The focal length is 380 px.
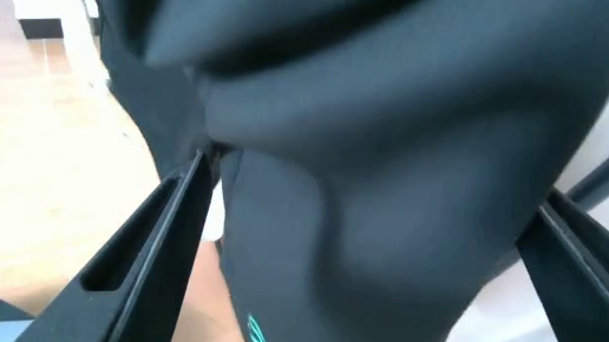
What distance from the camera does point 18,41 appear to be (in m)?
1.583

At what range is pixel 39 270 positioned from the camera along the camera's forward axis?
106.5cm

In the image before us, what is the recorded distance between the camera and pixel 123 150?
4.521ft

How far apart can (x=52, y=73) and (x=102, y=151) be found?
0.453 meters

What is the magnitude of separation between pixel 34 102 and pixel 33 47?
12.55 inches

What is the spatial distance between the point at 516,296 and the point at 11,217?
135.4 centimetres

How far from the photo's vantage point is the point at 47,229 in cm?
114.5

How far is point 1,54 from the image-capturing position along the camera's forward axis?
1.517 m

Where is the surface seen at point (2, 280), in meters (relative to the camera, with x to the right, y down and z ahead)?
(-0.811, 0.294, 1.028)

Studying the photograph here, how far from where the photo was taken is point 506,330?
29.43 inches

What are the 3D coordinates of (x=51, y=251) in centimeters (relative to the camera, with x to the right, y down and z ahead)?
(-73.1, 23.4, 110.6)

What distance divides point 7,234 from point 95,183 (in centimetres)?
27.4

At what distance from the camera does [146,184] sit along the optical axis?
1.311 meters

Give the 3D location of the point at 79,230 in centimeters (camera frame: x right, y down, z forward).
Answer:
(-68.3, 18.2, 116.5)

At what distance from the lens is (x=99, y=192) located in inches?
49.65

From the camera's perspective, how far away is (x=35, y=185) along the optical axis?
1.224 metres

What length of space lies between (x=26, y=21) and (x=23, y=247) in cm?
99.1
